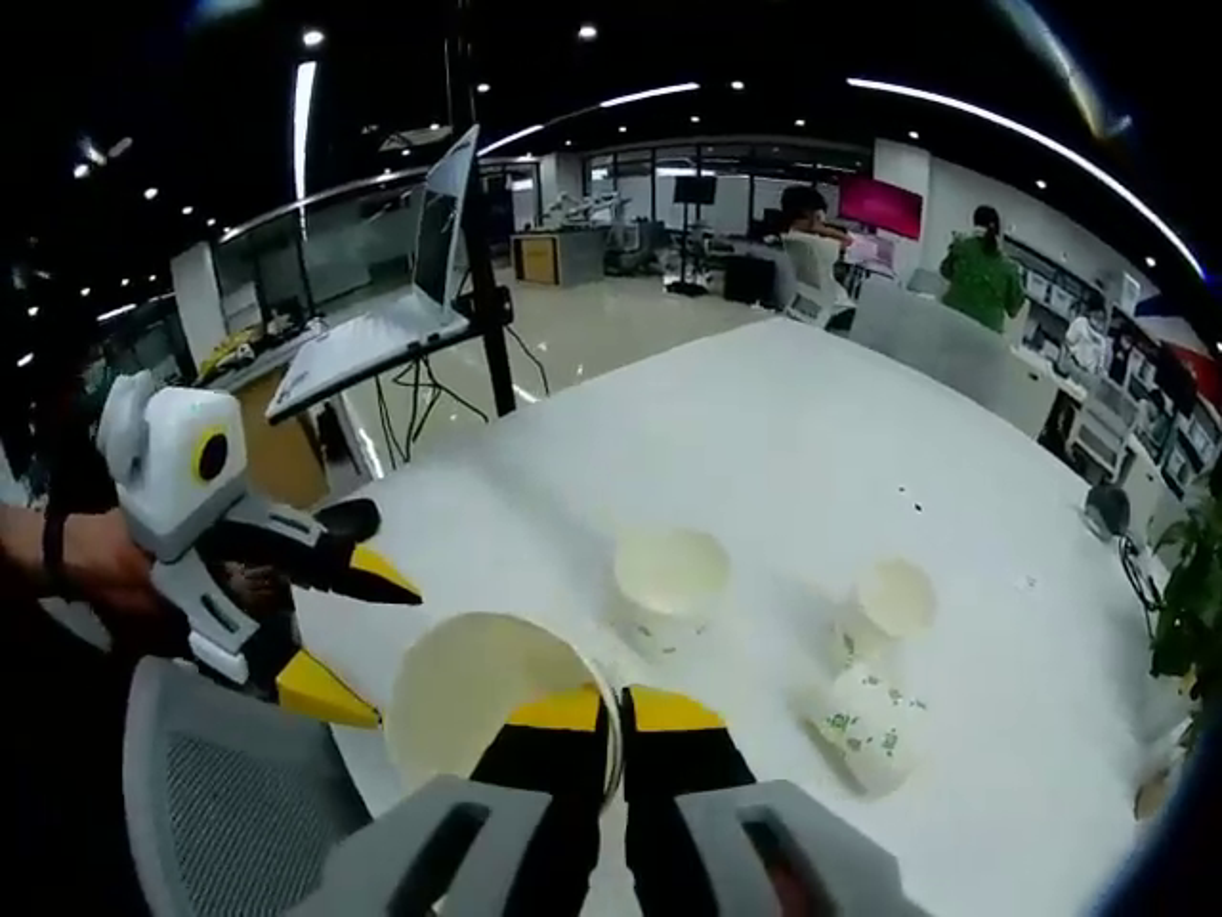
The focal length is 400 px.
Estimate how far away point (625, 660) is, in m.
0.276
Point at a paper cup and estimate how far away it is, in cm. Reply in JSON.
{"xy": [673, 572], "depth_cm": 24.5}
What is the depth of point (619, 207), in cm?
411.9
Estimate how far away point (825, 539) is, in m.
0.361
